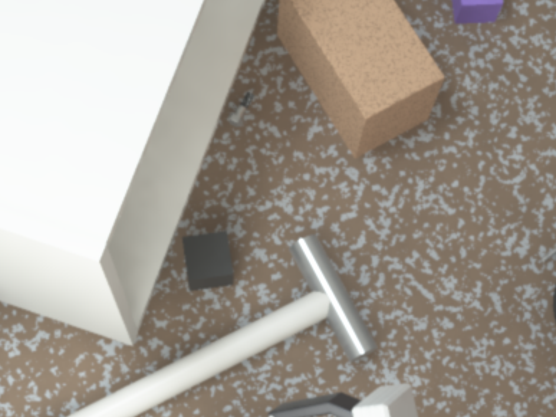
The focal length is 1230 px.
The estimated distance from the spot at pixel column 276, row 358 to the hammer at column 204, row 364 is 7 cm.
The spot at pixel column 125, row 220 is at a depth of 106 cm.
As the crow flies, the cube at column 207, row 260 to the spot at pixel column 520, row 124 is 32 cm.
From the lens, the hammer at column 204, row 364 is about 101 cm away.
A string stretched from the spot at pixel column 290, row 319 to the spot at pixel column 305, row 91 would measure 22 cm.
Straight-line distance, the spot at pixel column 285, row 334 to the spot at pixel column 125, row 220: 17 cm.
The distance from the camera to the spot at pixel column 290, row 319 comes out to 102 cm.
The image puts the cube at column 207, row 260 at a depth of 102 cm.
